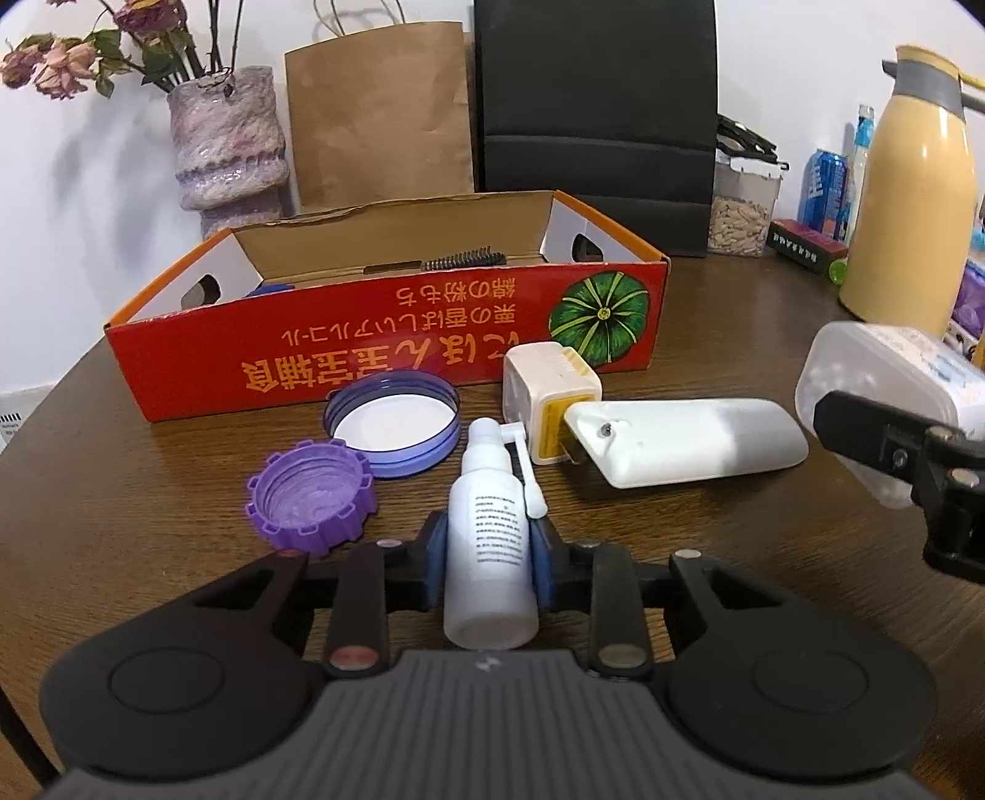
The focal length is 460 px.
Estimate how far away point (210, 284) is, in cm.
31.7
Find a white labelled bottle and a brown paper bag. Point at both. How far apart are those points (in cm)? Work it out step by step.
White labelled bottle: at (490, 604), depth ≈ 11.3 cm
Brown paper bag: at (377, 101), depth ≈ 39.3 cm
Difference across the image ≈ 39.5 cm
Depth difference = 39.3 - 11.3 = 28.0 cm
Total distance = sqrt(difference across the image^2 + depth difference^2) = sqrt(39.5^2 + 28.0^2) = 48.4 cm
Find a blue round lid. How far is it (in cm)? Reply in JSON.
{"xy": [401, 418], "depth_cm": 22.9}
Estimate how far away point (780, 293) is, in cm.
38.9
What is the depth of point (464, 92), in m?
0.398
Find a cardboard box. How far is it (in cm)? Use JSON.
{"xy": [364, 309], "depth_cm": 21.7}
